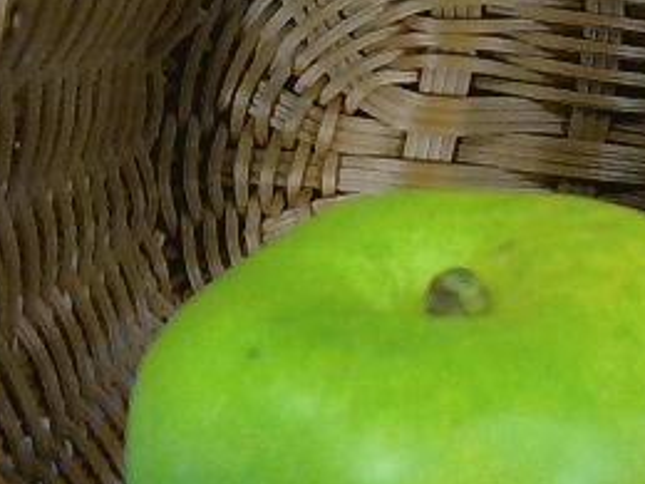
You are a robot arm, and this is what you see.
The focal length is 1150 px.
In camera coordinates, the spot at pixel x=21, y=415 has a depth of 22cm.
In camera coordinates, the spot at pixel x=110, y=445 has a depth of 24cm.
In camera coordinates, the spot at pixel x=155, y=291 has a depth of 25cm.
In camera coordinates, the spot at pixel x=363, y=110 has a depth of 25cm.
